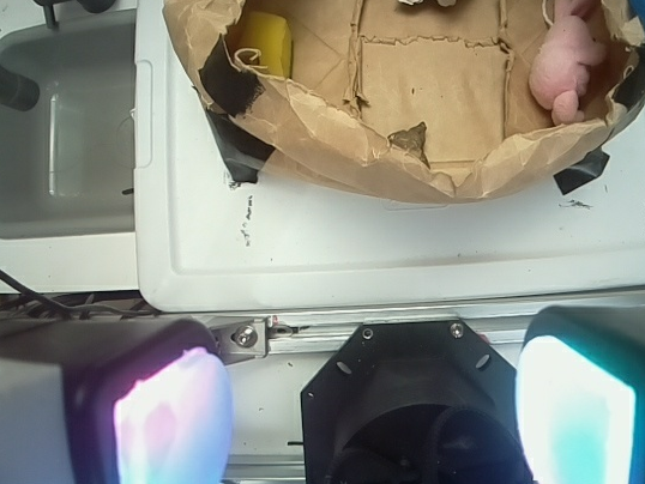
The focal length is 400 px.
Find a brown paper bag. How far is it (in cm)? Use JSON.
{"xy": [384, 66], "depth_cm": 28.6}
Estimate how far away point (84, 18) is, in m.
0.32
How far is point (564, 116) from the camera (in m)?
0.25
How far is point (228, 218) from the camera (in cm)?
28.5
